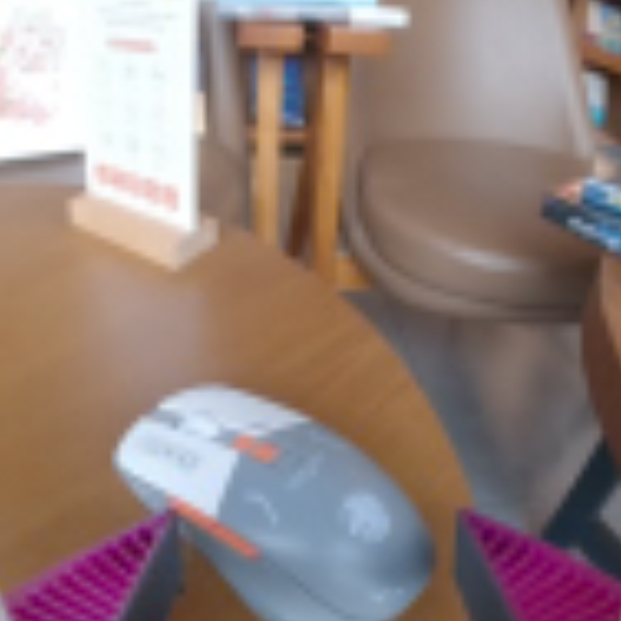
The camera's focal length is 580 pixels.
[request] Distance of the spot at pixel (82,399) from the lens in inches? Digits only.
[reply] 10.0
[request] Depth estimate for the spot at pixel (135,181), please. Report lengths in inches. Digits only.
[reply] 14.1
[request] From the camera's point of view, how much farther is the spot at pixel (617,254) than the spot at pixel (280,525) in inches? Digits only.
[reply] 9.4
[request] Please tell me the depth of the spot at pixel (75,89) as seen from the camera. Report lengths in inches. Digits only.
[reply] 28.7
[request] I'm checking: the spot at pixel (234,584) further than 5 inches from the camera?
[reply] Yes.
